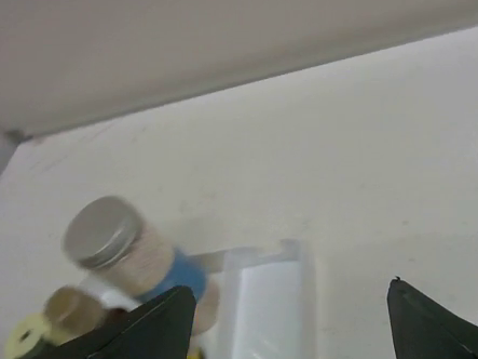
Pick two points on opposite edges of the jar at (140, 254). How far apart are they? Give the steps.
True size ≈ 5.2 cm
Edges: (113, 284), (159, 234)
Apparent size = √((159 - 113)² + (284 - 234)²) = 68 px
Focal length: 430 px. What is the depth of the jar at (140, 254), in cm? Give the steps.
Distance = focal length × true size / apparent size = 430 × 5.2 / 68 = 32.9 cm
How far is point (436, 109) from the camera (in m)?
0.460
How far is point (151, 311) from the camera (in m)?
0.115
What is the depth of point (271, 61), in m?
0.611
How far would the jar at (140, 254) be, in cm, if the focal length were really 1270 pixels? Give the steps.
Distance = focal length × true size / apparent size = 1270 × 5.2 / 68 = 97.1 cm
